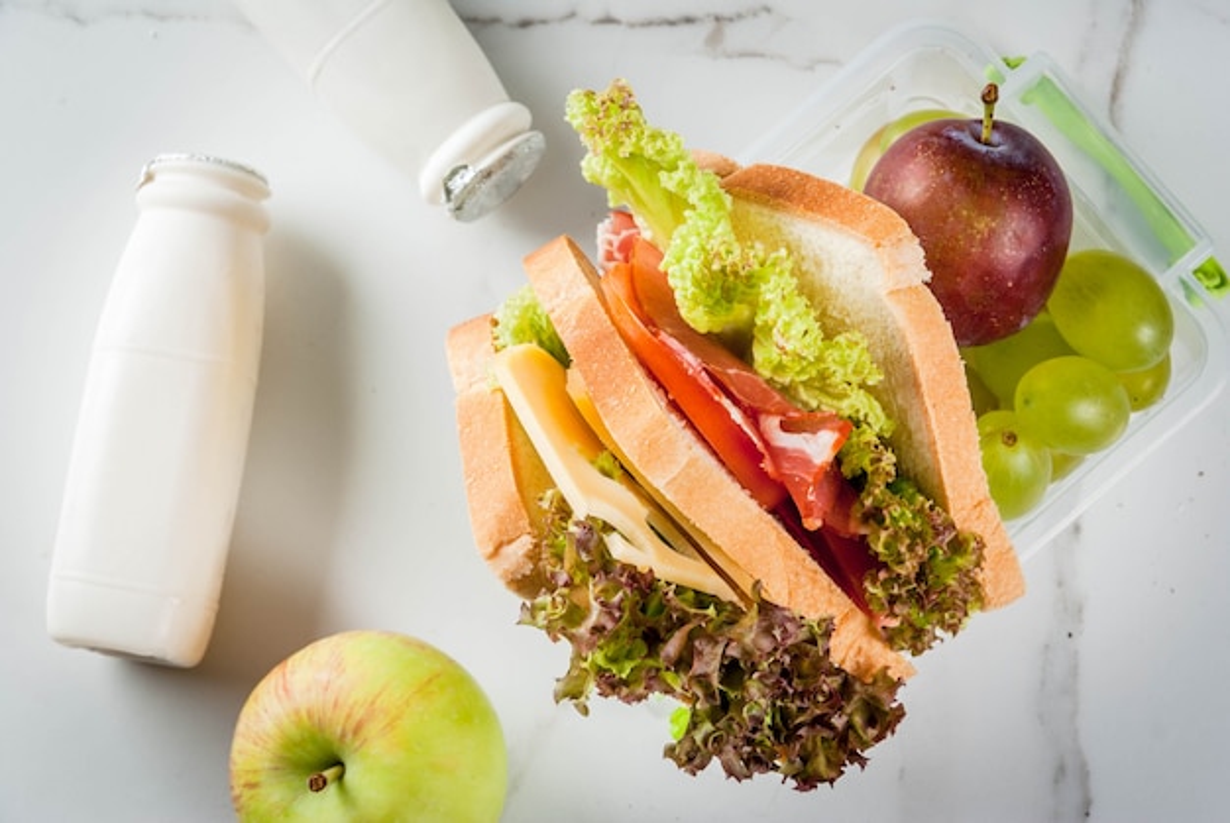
Given the bread slice at (690, 462) and the white plastic bottle at (166, 419), return the one closer to the camera. Reply in plain English.
The bread slice is nearer the lens.
How far does the sandwich lie from the point of view of this shot? Reply in plain English.
Somewhere near 0.482 m.
What's the straight distance from the sandwich at (729, 452) over to the white plastic bottle at (166, 419)? Reply in plain English.
The distance is about 0.165 m.
whats closer to the camera the bottle cap at (197, 162) or the cheese slice at (592, 484)
Reply in plain English.
Going with the cheese slice.
Please tell me the depth of pixel (89, 199) as seen from the camera. Reply in plain English.
Around 0.597 m.
Estimate the true distance between the bottle cap at (197, 162) and the bread slice at (690, 462). Reply in plain English.
Estimated: 0.176 m.
How far away from the viewer does pixel (653, 75) sit? Reply in plain English.
Roughly 0.594 m from the viewpoint.
